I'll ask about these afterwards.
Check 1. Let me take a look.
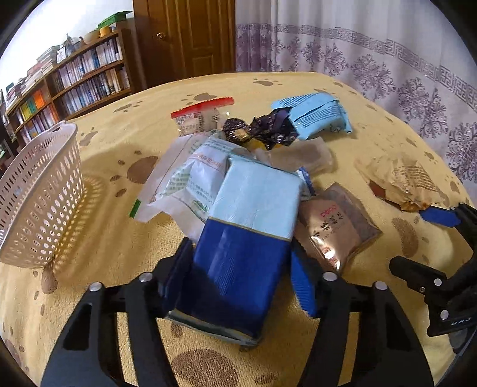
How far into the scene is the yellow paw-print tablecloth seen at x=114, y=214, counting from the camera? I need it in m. approximately 0.142 meters
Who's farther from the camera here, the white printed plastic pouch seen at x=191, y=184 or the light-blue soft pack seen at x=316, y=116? the light-blue soft pack
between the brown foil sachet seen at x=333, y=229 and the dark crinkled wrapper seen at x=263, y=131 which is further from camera the dark crinkled wrapper
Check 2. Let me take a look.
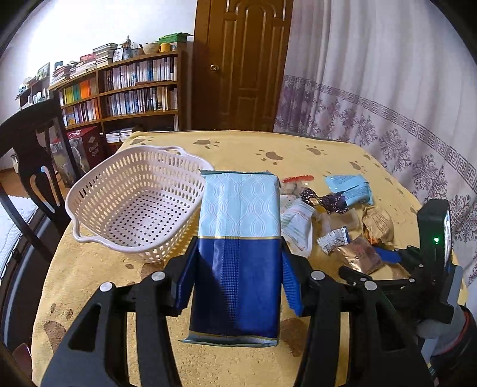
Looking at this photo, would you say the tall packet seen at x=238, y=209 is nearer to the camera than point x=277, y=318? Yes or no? no
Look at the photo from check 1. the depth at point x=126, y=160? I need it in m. approximately 0.189 meters
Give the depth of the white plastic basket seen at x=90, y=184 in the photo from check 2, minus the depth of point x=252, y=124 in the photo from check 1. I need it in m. 0.042 meters
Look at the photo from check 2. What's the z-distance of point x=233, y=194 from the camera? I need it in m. approximately 0.119 meters
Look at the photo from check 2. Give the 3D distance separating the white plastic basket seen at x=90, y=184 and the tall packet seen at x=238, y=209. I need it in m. approximately 0.211 meters
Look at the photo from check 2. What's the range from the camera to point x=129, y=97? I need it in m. approximately 1.266 meters
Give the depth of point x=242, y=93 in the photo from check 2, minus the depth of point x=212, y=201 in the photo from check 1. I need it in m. 1.367 meters
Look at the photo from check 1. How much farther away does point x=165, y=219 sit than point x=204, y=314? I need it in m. approximately 0.060 meters
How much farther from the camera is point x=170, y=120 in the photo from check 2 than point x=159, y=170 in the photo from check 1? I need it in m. 1.384 meters
